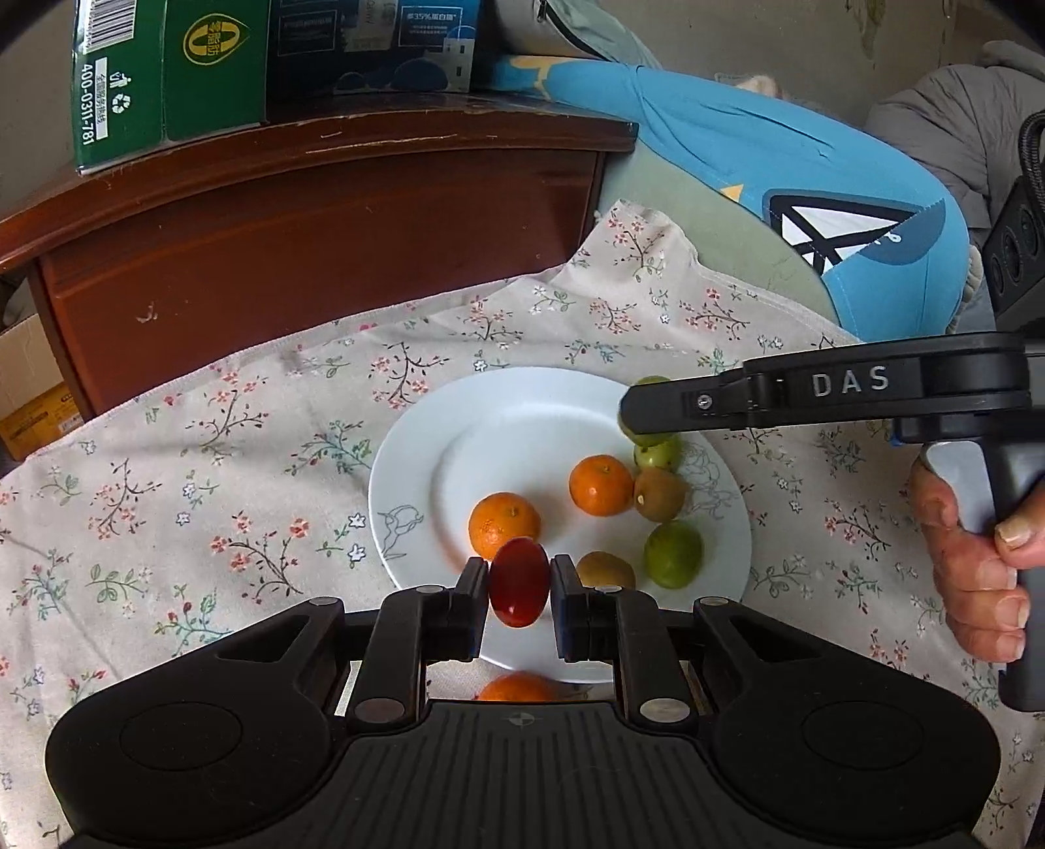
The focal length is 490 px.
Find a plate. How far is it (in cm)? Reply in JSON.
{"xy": [418, 458], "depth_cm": 25.4}
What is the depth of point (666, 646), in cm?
8.0
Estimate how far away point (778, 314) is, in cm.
31.5
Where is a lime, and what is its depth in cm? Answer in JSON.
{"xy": [672, 553], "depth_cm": 21.2}
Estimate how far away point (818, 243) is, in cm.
27.5
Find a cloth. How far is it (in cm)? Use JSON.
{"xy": [228, 424], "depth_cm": 26.1}
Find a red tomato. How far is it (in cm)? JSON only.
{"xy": [519, 581], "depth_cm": 13.9}
